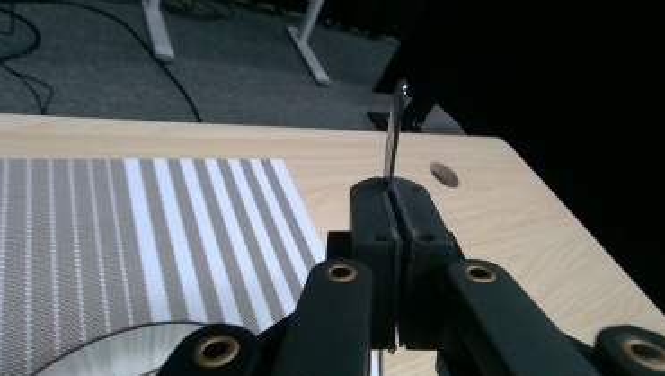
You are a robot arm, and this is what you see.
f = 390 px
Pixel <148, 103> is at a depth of 1.36 m.
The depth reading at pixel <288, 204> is 0.38 m.
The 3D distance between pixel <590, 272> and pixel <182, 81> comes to 1.45 m.
